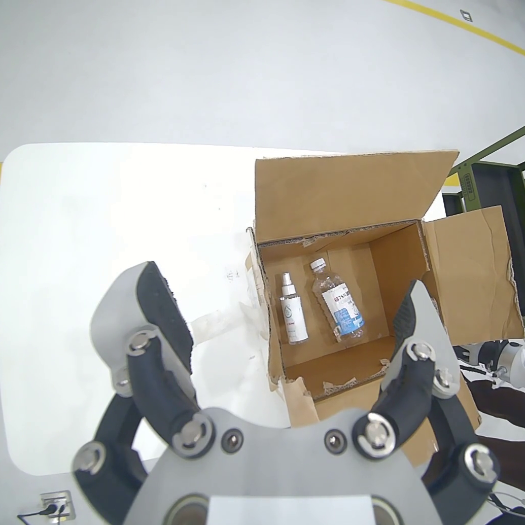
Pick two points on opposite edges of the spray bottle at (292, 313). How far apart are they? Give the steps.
Real span: about 13.8 cm
Edges: (284, 272), (299, 342)
Span in the image = sqrt((299 - 284)^2 + (342 - 272)^2) = 72 px
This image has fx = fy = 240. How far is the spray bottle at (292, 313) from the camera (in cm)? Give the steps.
Distance = focal length * real span / span in the image = 240 * 13.8 / 72 = 46.0 cm
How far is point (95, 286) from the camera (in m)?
0.421
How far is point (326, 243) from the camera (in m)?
0.445
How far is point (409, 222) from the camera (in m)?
0.421
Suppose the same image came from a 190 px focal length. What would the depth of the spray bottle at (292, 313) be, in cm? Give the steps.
Distance = focal length * real span / span in the image = 190 * 13.8 / 72 = 36.4 cm
